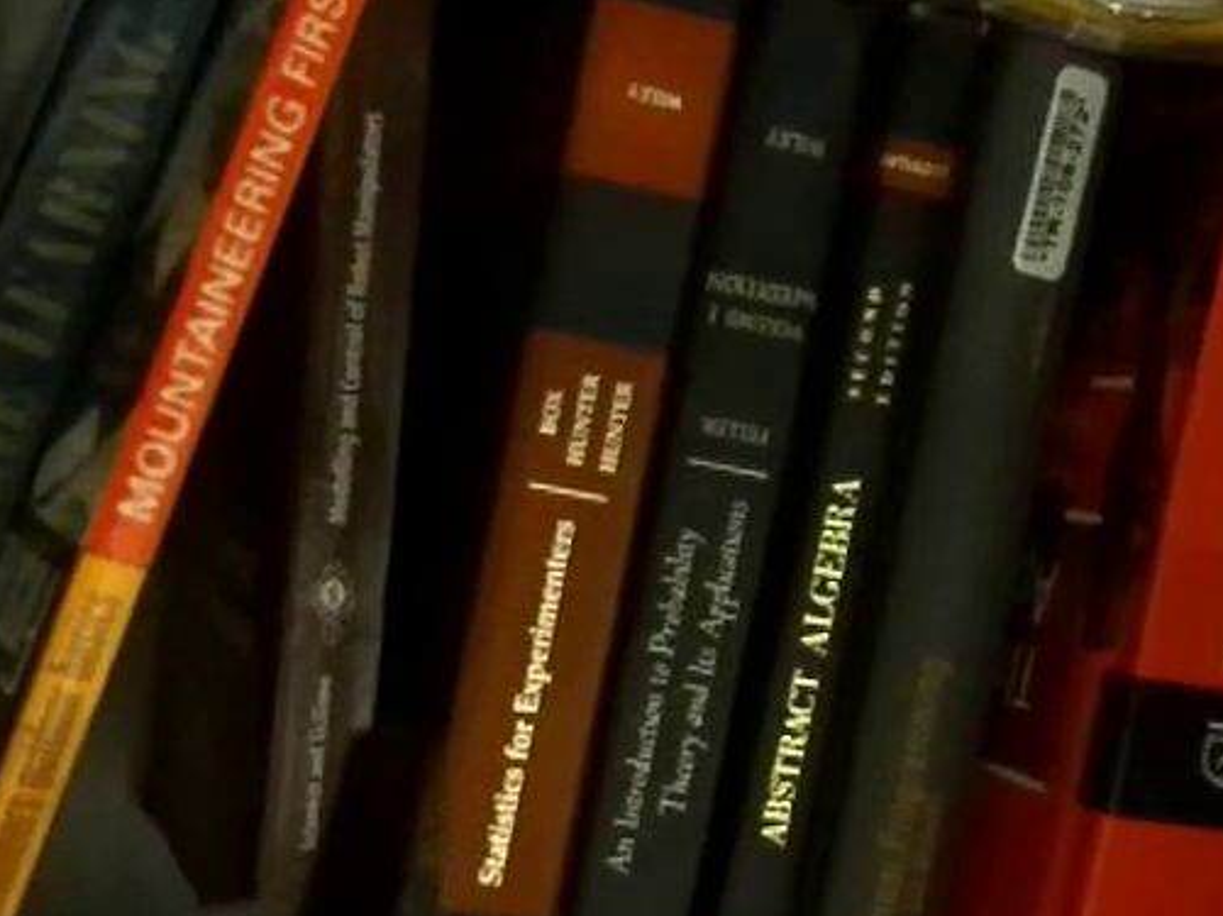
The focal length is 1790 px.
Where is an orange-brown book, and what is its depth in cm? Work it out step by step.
Location: (484, 905)
Edge pixels: (501, 475), (640, 504)
Size in pixels = √((640 - 501)² + (504 - 475)²) = 142 px
Physical size ≈ 2.9 cm
Depth = focal length × physical size / size in pixels = 1790 × 2.9 / 142 = 36.6 cm
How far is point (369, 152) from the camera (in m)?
0.35
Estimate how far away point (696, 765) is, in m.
0.39
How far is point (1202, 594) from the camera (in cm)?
36.9
